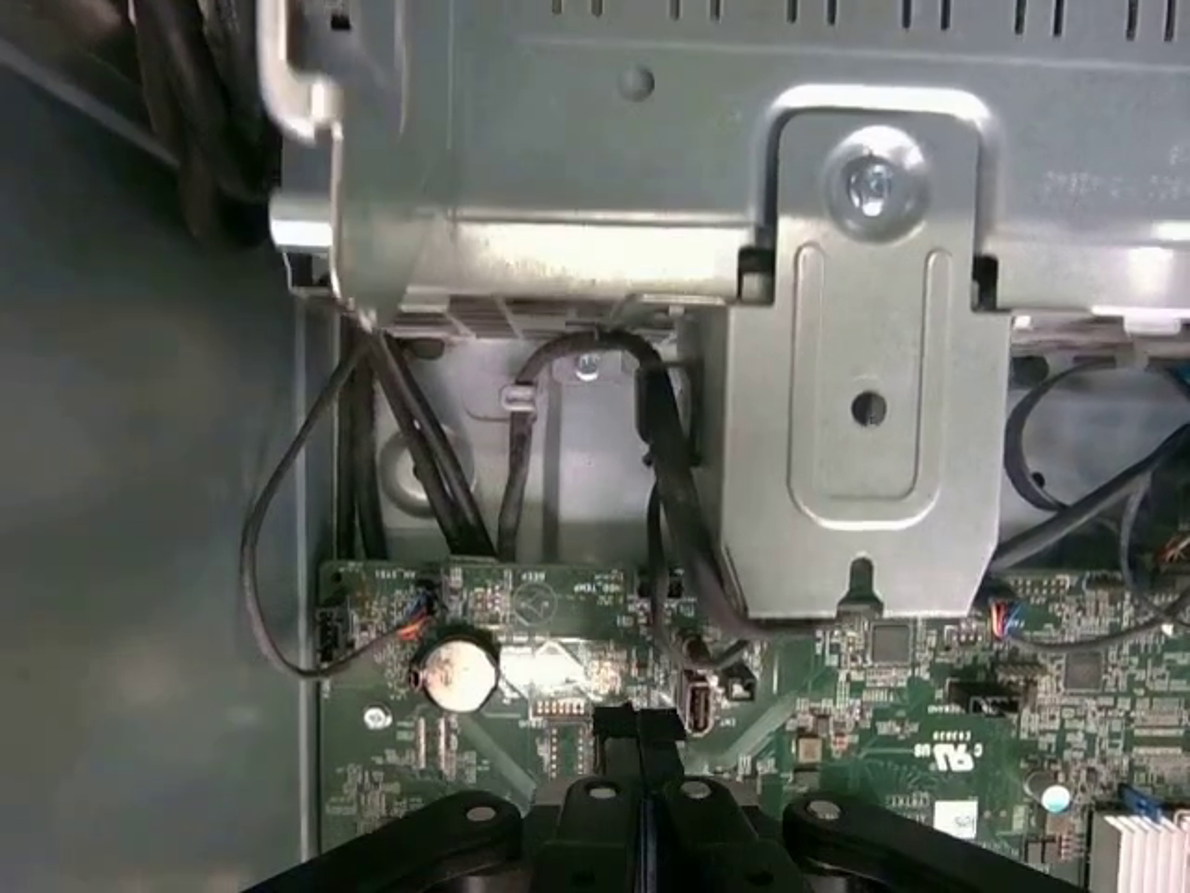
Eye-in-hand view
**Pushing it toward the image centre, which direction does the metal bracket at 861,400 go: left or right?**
left

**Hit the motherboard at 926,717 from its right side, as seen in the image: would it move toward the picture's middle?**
yes

